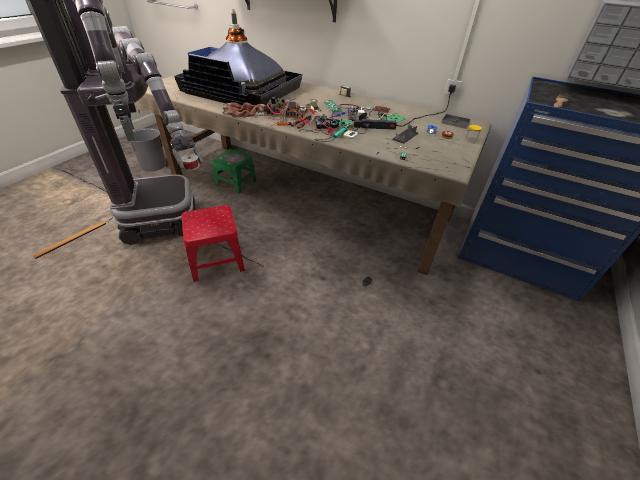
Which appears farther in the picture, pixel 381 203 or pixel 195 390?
pixel 381 203

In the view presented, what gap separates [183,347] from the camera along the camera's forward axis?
1.601 metres

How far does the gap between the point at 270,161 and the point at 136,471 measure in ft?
7.586

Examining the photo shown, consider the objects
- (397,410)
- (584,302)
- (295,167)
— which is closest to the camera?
(397,410)

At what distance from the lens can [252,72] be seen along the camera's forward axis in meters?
1.988

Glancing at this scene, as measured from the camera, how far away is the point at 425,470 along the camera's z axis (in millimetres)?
1269

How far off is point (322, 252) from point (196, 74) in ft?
4.263

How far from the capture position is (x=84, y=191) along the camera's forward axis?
2505 mm

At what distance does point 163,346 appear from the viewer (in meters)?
1.601

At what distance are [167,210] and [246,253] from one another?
0.524 meters

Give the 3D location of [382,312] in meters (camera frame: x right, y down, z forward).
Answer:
(0.332, 0.385, 1.801)

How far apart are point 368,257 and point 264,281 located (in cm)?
65.6

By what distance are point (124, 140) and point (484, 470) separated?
3.536m

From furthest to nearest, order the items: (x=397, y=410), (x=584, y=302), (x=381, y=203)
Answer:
(x=381, y=203), (x=584, y=302), (x=397, y=410)

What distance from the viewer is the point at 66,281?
186.7 cm

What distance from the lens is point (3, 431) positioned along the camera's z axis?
4.287ft

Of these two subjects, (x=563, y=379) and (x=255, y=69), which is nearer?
(x=563, y=379)

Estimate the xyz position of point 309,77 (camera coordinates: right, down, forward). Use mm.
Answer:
(-75, -1159, 2418)

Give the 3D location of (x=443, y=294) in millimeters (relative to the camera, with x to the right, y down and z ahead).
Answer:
(696, 307, 1911)

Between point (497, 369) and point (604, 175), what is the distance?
0.998 m

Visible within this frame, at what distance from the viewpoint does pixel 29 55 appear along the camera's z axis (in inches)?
93.67

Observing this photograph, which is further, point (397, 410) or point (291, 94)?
point (291, 94)

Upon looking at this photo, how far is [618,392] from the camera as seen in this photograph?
1526 millimetres
